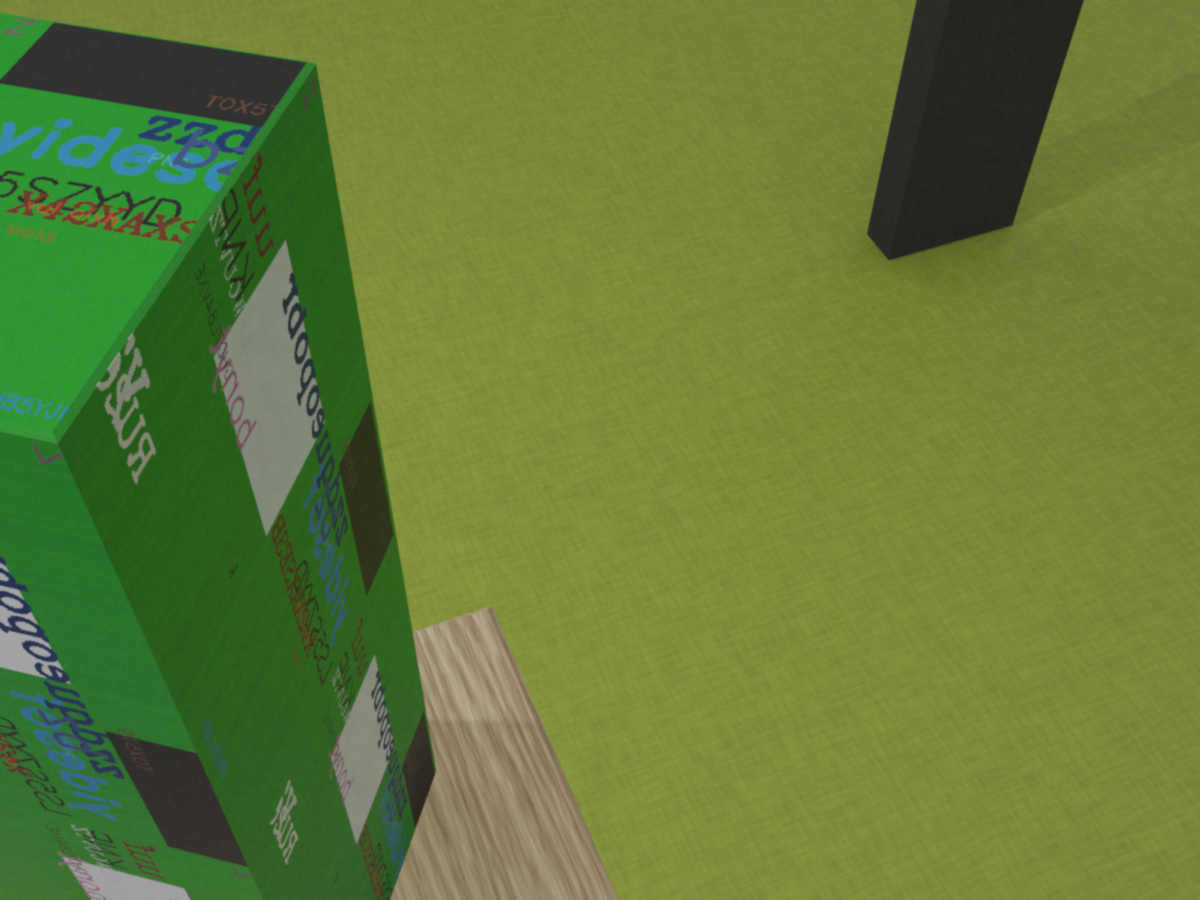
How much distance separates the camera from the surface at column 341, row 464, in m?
0.23m
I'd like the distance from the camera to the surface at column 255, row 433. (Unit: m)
0.19m
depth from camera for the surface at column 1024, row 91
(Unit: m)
1.61m
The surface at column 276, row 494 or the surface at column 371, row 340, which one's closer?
the surface at column 276, row 494
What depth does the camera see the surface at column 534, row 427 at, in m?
1.55m
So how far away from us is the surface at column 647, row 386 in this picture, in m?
1.60m
